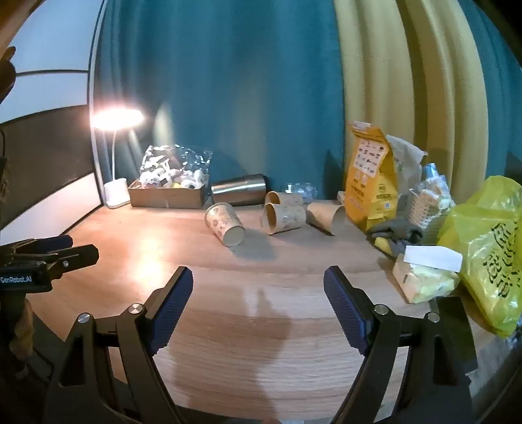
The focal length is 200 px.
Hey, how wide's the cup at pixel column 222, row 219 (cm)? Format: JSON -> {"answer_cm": 6}
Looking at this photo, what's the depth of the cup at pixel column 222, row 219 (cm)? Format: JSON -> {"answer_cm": 41}
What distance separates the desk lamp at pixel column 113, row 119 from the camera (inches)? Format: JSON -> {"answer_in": 17}
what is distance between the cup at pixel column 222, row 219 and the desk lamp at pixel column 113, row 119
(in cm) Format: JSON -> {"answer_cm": 46}
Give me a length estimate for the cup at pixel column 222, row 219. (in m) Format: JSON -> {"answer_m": 0.10}
